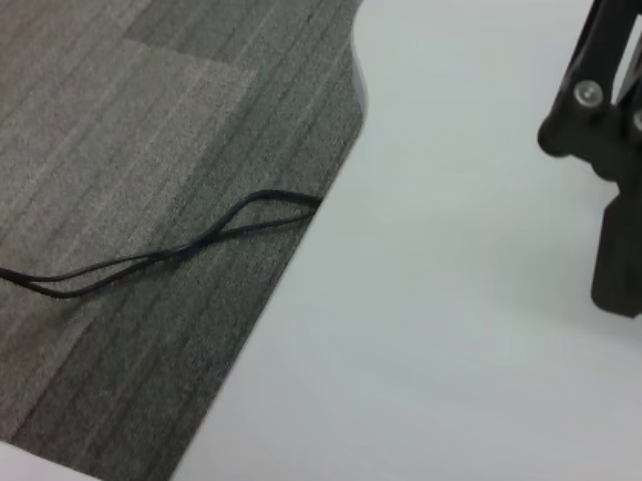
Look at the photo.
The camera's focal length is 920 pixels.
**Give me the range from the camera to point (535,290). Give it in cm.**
26.2 centimetres

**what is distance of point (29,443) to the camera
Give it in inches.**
43.3 inches

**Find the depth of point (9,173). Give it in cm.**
137.0 centimetres

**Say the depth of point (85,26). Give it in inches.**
61.3 inches

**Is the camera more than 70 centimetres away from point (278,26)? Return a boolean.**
True

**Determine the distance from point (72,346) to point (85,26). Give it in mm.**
620 millimetres

